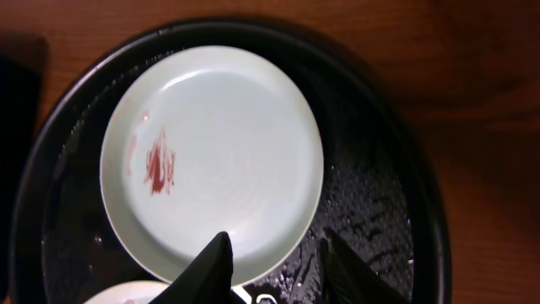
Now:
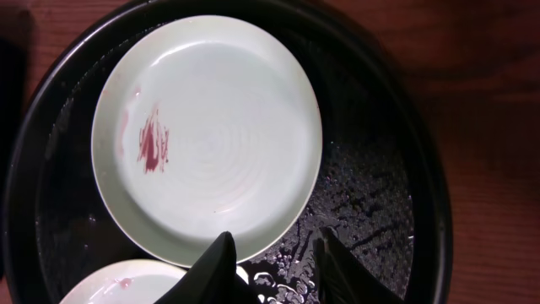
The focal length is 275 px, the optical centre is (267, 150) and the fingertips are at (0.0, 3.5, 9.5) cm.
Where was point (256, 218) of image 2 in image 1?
[259, 240]
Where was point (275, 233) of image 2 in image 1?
[278, 256]
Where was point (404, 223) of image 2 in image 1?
[404, 247]
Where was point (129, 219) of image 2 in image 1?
[134, 240]
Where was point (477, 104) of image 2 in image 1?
[472, 132]
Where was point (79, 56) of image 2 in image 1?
[91, 81]
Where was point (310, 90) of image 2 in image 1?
[312, 118]
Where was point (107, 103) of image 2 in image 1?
[116, 126]
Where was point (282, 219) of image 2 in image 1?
[284, 241]
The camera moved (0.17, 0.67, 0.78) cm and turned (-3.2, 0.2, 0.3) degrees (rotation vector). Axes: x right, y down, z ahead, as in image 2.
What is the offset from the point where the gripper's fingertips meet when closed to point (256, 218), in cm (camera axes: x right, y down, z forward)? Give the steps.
Match in image 1: (259, 240)
Lens distortion: small
Without the rotation = (259, 240) rotated by (3.2, -0.2, -0.3) degrees = (259, 223)
Disparity in y = 223 - 218 = 5 px, too small to triangulate
Estimated depth ≈ 20.3 cm
Right of the camera = (x - centre x) * depth / focal length = (256 - 267) * 20.3 / 275 = -0.8 cm
Down from the camera = (y - centre y) * depth / focal length = (218 - 150) * 20.3 / 275 = 5.0 cm
From the fingertips = (right, down, depth) - fingertips = (-0.8, 5.0, 20.3) - (0.0, 3.5, 9.5) = (-0.8, 1.5, 10.8) cm
Between the fingers? no
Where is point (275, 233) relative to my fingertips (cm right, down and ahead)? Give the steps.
Match in image 1: (278, 256)
Lens distortion: small
Without the rotation = (278, 256) rotated by (3.2, -0.2, -0.3) degrees = (277, 239)
Disparity in y = 239 - 233 = 6 px, too small to triangulate
Estimated depth ≈ 18.9 cm
Right of the camera = (x - centre x) * depth / focal length = (275 - 267) * 18.9 / 275 = 0.5 cm
Down from the camera = (y - centre y) * depth / focal length = (233 - 150) * 18.9 / 275 = 5.7 cm
From the fingertips = (right, down, depth) - fingertips = (0.5, 5.7, 18.9) - (0.0, 3.5, 9.5) = (0.5, 2.2, 9.4) cm
Between the fingers? no
